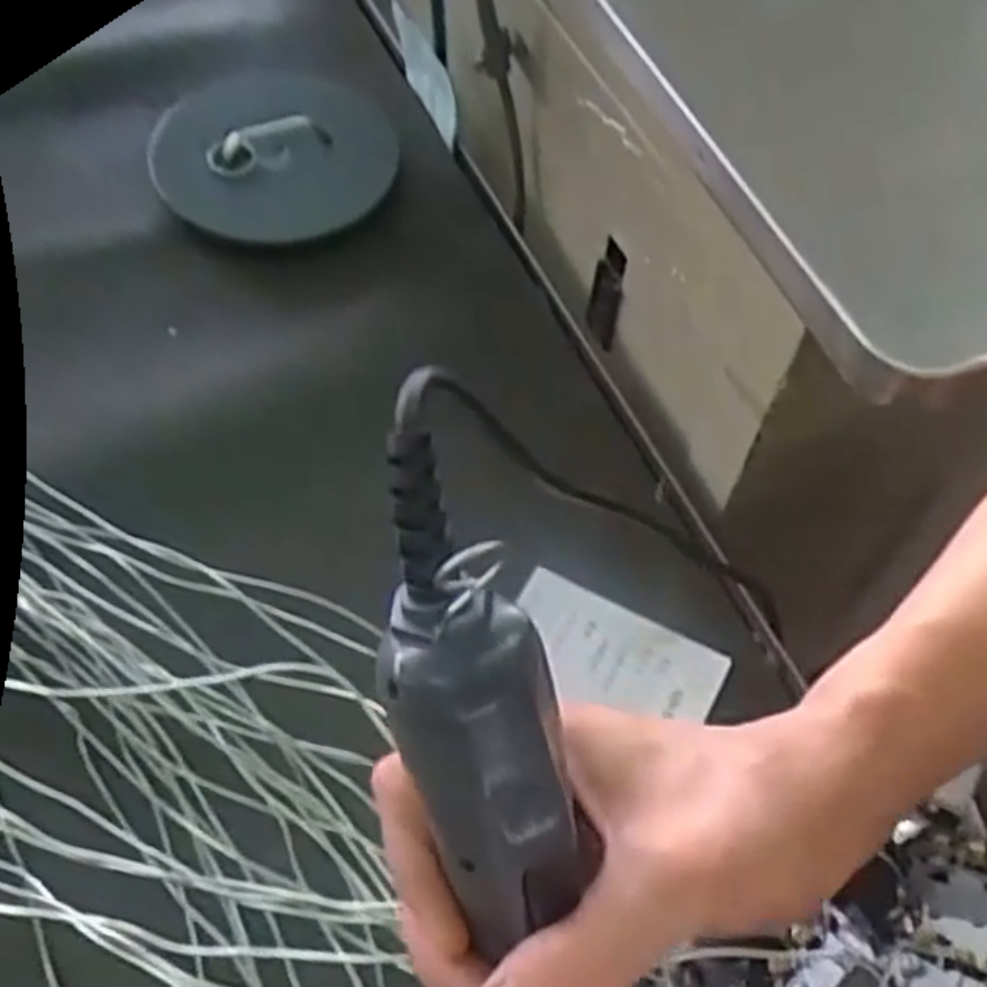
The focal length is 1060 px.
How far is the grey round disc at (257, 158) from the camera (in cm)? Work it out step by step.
Edge pixels: (146, 158), (399, 158)
Real size ≈ 15.8 cm
Size in pixels = 399 - 146 = 253 px
Depth = focal length * real size / size in pixels = 1060 * 15.8 / 253 = 66.2 cm
